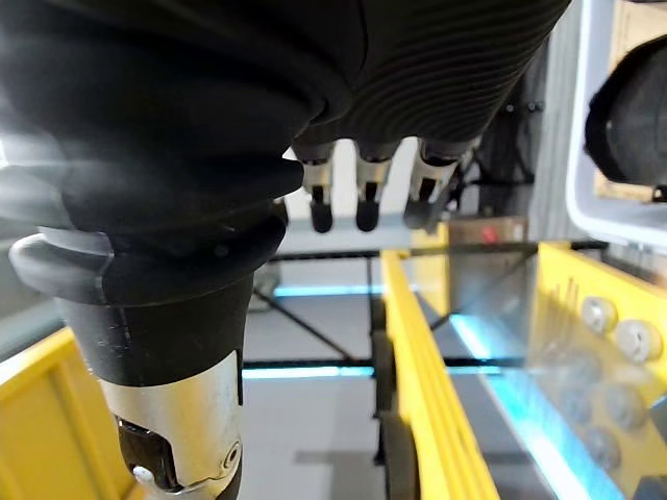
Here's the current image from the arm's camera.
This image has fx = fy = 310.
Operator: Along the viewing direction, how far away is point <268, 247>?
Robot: roughly 0.066 meters
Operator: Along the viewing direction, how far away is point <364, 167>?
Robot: roughly 0.128 meters
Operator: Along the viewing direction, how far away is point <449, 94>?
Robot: roughly 0.071 meters
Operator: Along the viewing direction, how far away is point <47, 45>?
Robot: roughly 0.032 meters
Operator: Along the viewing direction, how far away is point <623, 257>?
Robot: roughly 0.869 meters
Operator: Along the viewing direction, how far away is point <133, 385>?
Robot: roughly 0.065 meters
